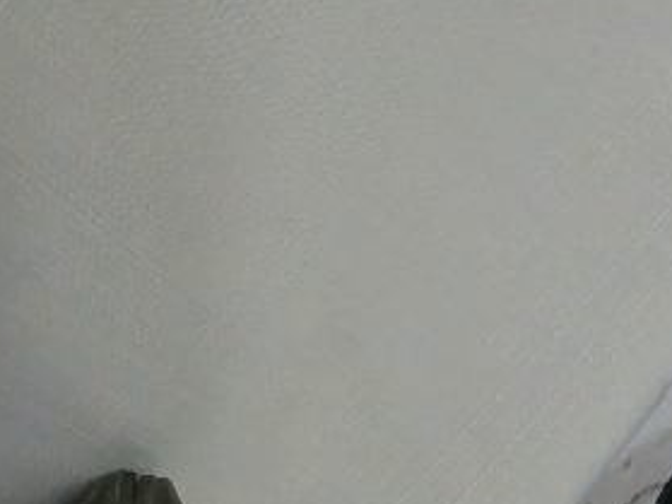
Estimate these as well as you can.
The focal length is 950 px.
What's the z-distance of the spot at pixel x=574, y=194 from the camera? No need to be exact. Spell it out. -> One hundred seventy-nine millimetres.
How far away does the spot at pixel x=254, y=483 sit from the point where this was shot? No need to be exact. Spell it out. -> One hundred fifty-seven millimetres.
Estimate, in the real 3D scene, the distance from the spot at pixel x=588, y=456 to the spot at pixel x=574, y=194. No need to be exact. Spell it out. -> Fifty-seven millimetres.
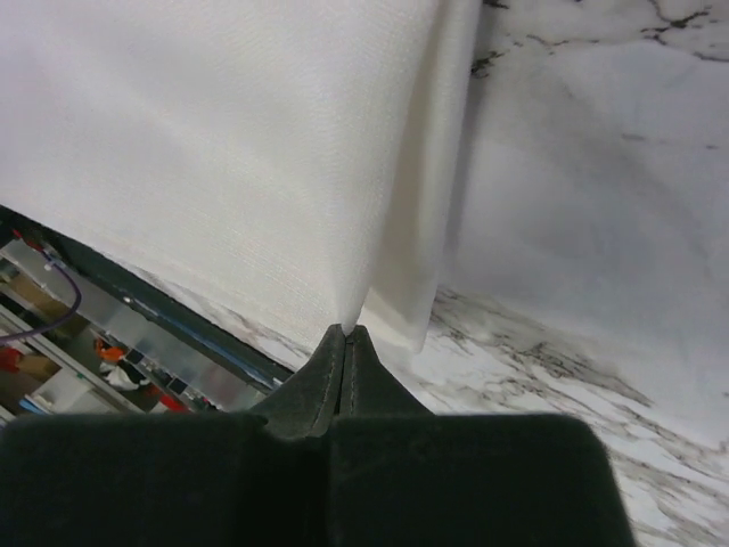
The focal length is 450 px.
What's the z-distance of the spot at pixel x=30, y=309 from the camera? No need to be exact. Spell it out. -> Two thousand three hundred twenty-four millimetres.
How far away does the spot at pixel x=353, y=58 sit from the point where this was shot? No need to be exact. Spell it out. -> Ninety-eight millimetres.
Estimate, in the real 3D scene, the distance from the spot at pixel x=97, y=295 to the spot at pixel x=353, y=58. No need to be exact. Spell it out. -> Six hundred thirty-eight millimetres.
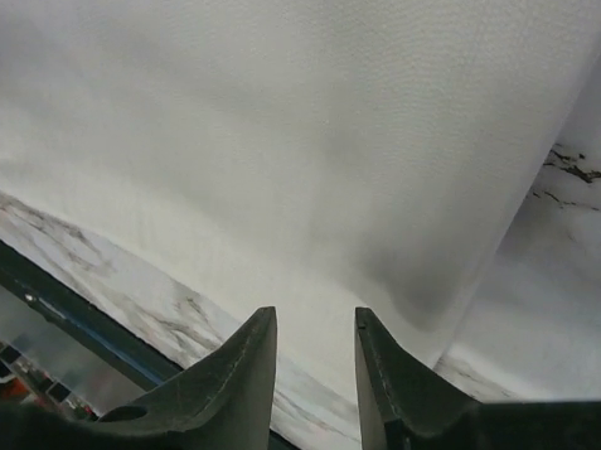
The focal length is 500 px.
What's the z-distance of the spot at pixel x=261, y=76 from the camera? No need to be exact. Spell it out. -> One hundred thirty-five millimetres.
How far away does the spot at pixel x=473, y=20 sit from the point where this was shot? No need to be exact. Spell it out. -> Ninety-five millimetres.
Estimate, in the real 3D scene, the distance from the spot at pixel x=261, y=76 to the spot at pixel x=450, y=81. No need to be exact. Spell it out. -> Fifty-three millimetres.
